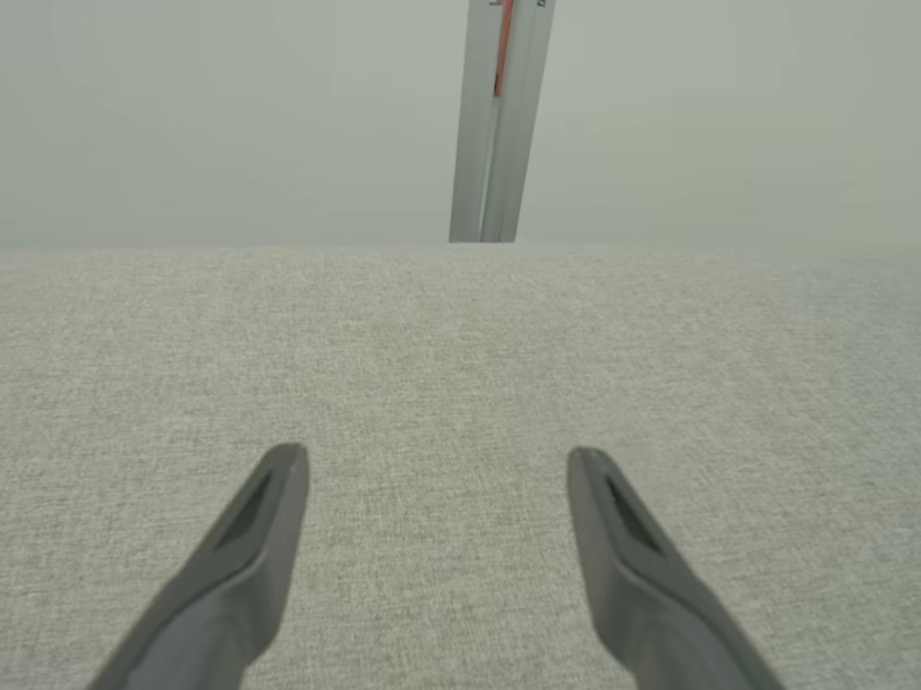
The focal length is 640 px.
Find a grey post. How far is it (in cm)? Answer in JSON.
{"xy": [500, 111], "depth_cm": 62.4}
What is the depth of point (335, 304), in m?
0.30
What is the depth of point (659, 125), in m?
0.66
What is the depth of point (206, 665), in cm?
7.2
